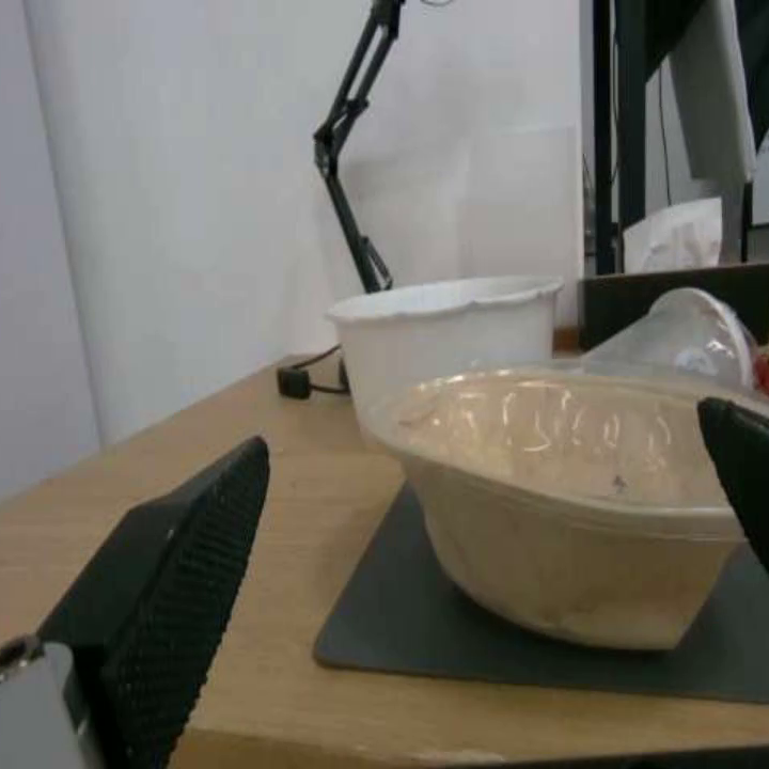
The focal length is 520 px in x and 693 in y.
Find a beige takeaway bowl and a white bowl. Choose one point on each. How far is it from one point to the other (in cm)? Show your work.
Beige takeaway bowl: pixel (577, 511), depth ≈ 17.0 cm
White bowl: pixel (410, 334), depth ≈ 40.7 cm
Difference in the image plane ≈ 9.0 cm
Depth difference = 40.7 − 17.0 = 23.7 cm
Straight-line distance = √(difference in the image plane² + depth difference²) = √(9.0² + 23.7²) = 25.4 cm
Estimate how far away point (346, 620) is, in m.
0.250
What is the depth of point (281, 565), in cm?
30.4
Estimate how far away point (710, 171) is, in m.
1.341
